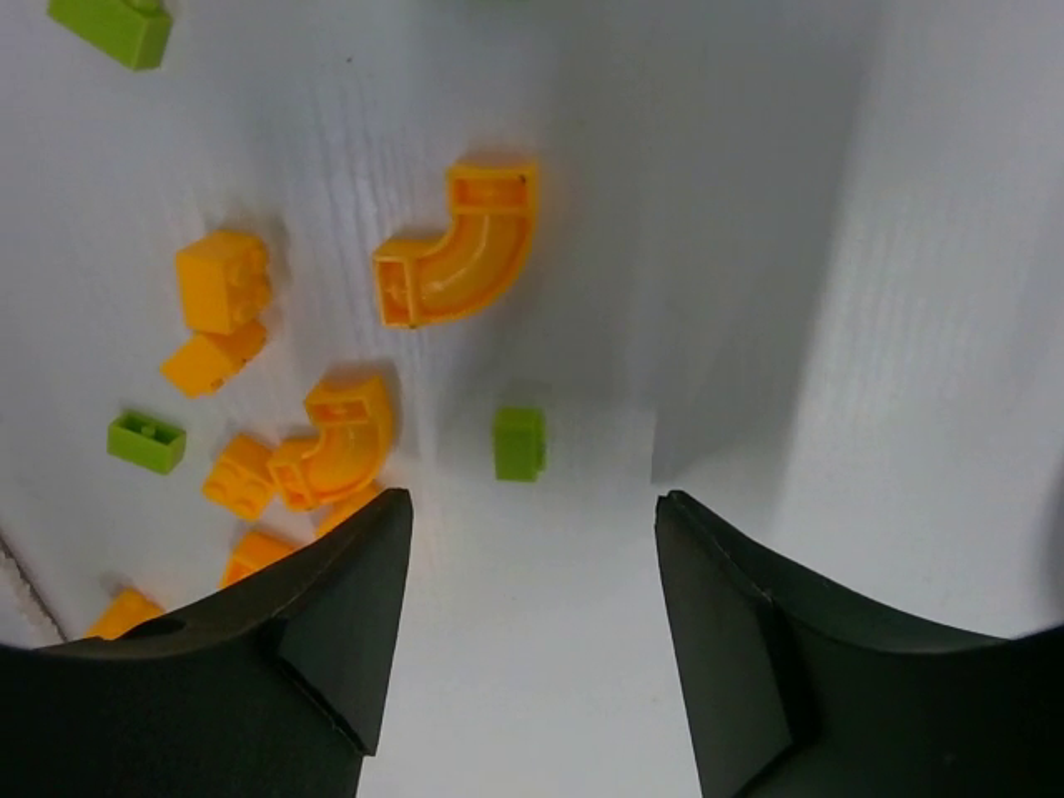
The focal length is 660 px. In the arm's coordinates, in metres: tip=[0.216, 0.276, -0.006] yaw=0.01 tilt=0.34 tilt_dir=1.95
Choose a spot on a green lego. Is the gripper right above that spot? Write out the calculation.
Green lego: at (519, 431)
Where the gripper would land: (535, 483)
Offset right in the picture ≈ -0.004 m
Offset up in the picture ≈ 0.014 m
Picture right, in the arm's axes = (cos(yaw), sin(yaw)) = (cos(0.01), sin(0.01)) = (1.000, 0.010)
Picture up, in the arm's axes = (-sin(yaw), cos(yaw)) = (-0.010, 1.000)
Move = offset right × picture right + offset up × picture up = -0.004 × (1.000, 0.010) + 0.014 × (-0.010, 1.000) = (-0.004, 0.014) m
Target = tip + move = (0.216, 0.276) + (-0.004, 0.014) = (0.212, 0.290) m
Length of the move = √((-0.004)² + 0.014²) = 0.015 m
Lined up (within 0.02 m)? 0.015 < 0.02, so yes
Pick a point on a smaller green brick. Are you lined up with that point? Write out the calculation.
Smaller green brick: at (145, 441)
Where the gripper would land: (535, 483)
Offset right in the picture ≈ -0.098 m
Offset up in the picture ≈ 0.004 m
Picture right, in the arm's axes = (cos(yaw), sin(yaw)) = (cos(0.01), sin(0.01)) = (1.000, 0.010)
Picture up, in the arm's axes = (-sin(yaw), cos(yaw)) = (-0.010, 1.000)
Move = offset right × picture right + offset up × picture up = -0.098 × (1.000, 0.010) + 0.004 × (-0.010, 1.000) = (-0.098, 0.003) m
Target = tip + move = (0.216, 0.276) + (-0.098, 0.003) = (0.118, 0.279) m
Length of the move = √((-0.098)² + 0.003²) = 0.098 m
Lined up (within 0.02 m)? 0.098 ≥ 0.02, so no
